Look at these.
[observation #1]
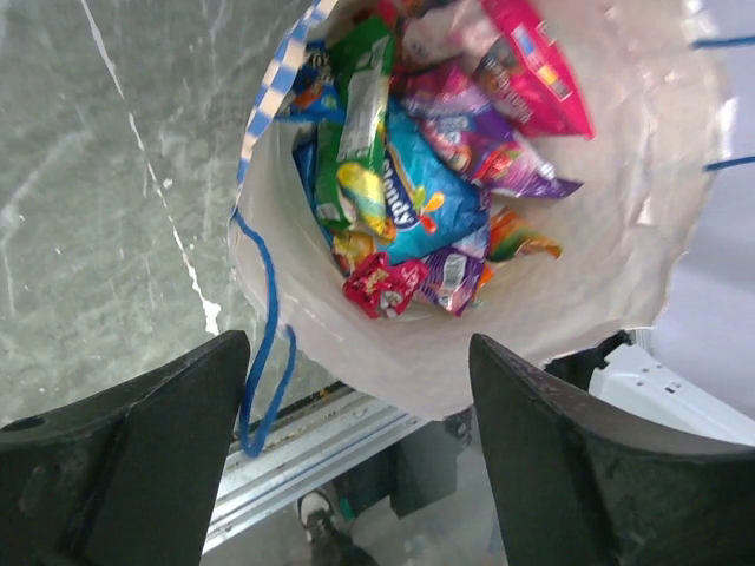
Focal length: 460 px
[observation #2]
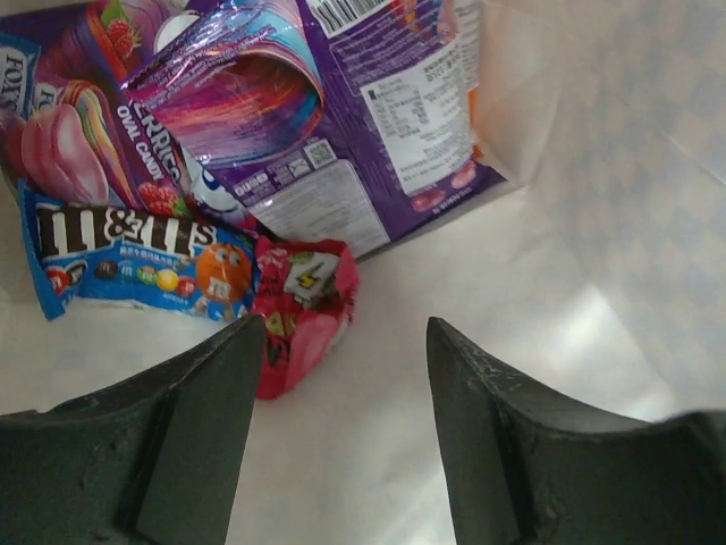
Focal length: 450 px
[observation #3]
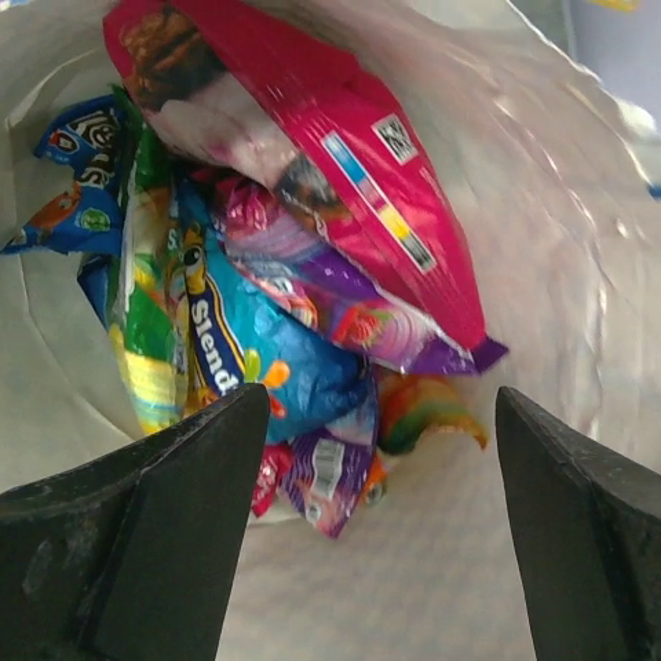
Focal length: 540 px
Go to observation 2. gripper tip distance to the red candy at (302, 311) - 7.2 cm
